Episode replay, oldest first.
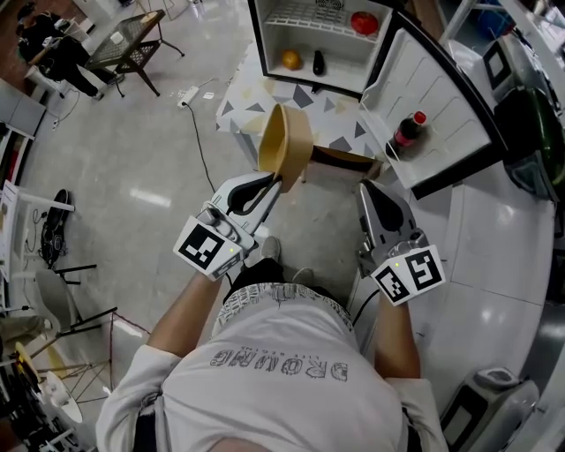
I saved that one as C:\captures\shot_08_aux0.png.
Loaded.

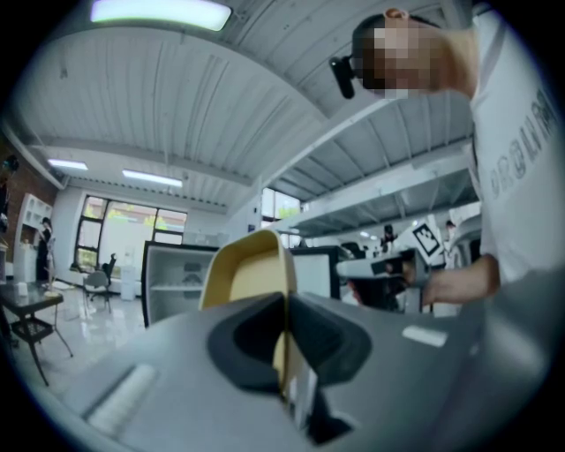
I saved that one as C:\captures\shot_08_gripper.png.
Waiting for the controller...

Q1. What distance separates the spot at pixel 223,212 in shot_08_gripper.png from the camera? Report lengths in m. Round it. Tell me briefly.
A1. Its depth is about 4.10 metres.

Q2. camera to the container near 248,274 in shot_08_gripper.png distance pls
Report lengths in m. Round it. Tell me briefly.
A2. That's 0.17 metres.

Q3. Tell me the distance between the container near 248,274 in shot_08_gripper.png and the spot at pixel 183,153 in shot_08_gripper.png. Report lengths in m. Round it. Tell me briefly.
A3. 2.70 metres or so.

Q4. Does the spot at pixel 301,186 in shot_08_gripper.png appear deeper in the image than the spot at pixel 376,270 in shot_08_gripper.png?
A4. Yes

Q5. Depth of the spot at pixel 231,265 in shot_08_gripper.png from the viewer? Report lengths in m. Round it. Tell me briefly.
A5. 0.19 metres from the camera.

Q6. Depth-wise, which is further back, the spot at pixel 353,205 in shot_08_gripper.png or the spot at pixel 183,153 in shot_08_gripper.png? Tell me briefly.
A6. Farther: the spot at pixel 183,153 in shot_08_gripper.png

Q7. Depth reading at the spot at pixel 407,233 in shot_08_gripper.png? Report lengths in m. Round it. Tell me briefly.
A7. 0.16 metres.

